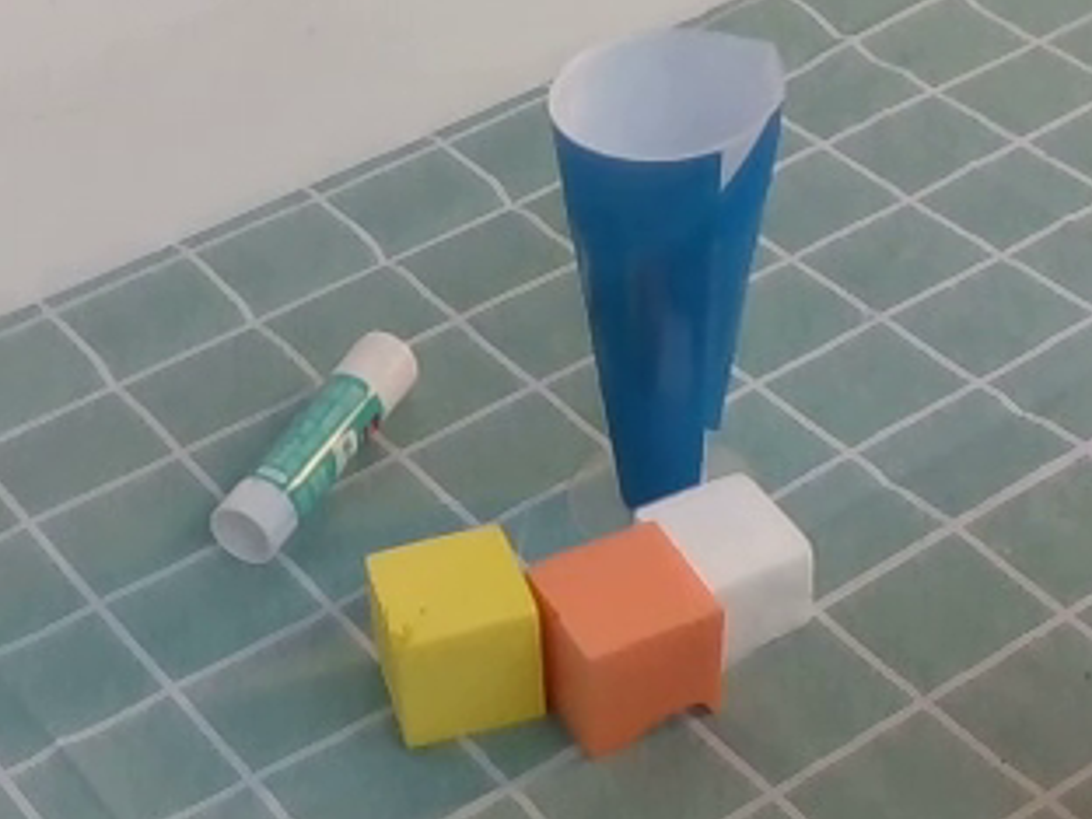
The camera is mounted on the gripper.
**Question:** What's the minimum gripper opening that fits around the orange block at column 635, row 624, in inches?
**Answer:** 1.6 in

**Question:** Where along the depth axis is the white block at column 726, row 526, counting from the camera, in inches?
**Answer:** 20.3 in

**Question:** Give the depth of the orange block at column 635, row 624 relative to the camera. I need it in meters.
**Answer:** 0.485 m

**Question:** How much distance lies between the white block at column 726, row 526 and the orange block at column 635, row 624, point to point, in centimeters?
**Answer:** 4.7 cm

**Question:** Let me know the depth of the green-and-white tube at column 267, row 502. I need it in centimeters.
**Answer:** 55.2 cm

